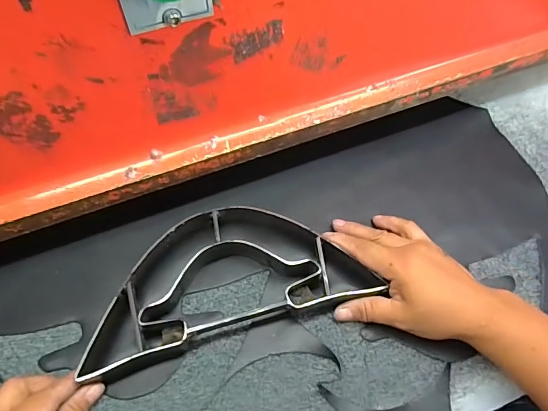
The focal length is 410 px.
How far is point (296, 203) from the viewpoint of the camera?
45.6 cm

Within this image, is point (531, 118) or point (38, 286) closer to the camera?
point (38, 286)

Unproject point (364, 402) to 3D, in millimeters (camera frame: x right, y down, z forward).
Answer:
(76, 165, 346)

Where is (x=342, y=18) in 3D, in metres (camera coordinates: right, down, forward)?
(0.058, -0.158, 0.349)

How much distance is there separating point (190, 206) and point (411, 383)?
0.949 feet

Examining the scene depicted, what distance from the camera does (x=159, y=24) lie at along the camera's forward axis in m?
0.29

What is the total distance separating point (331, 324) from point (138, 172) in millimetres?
224

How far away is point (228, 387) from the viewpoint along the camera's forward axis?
13.82 inches

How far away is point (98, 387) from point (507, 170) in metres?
0.47

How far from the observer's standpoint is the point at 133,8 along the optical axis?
0.27 meters

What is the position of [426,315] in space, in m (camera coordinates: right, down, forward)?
(0.125, 0.091, 0.339)

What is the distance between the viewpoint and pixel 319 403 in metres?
0.34

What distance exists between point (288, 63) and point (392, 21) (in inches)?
4.21

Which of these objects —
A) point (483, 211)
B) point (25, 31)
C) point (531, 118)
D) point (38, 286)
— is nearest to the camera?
point (25, 31)

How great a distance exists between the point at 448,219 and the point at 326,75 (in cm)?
20.3

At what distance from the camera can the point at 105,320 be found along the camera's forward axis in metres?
0.35

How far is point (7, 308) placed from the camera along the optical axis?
38.3 centimetres

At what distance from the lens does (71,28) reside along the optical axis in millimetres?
265

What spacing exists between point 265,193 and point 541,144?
1.081ft

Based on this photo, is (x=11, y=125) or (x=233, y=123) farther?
(x=233, y=123)

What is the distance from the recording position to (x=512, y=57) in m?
0.46

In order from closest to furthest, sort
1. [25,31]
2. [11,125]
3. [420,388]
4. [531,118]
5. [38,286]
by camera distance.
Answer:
[25,31], [11,125], [420,388], [38,286], [531,118]
